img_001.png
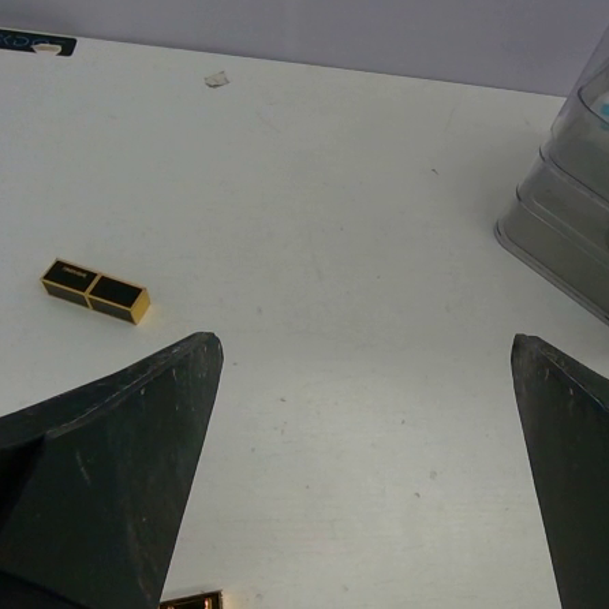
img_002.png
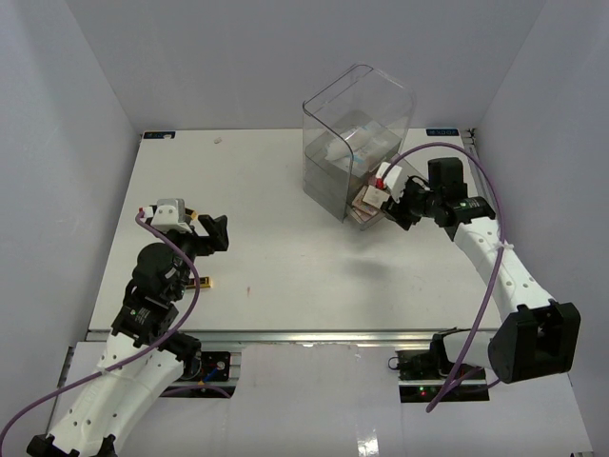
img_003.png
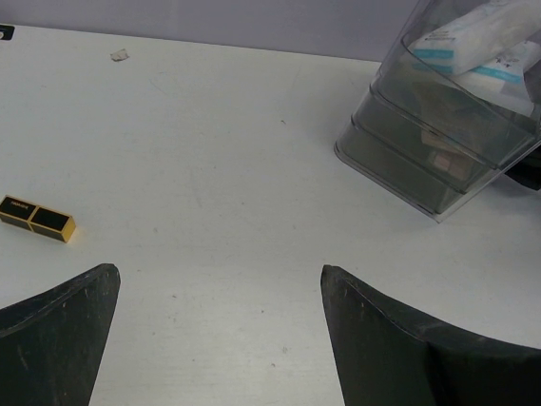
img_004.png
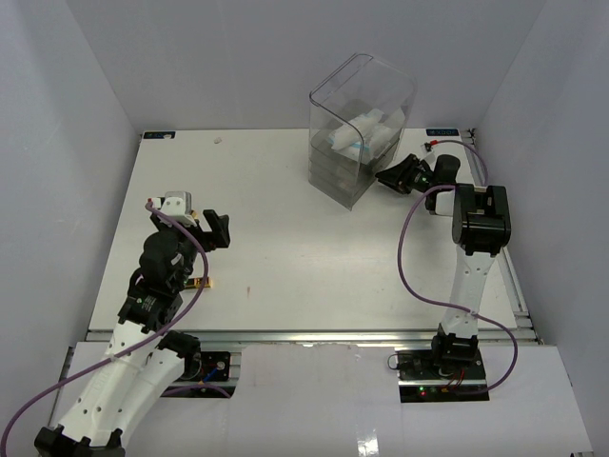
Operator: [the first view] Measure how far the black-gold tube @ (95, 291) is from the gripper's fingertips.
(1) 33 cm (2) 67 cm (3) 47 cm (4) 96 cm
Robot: 1
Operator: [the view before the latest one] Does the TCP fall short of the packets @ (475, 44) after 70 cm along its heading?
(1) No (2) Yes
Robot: 1
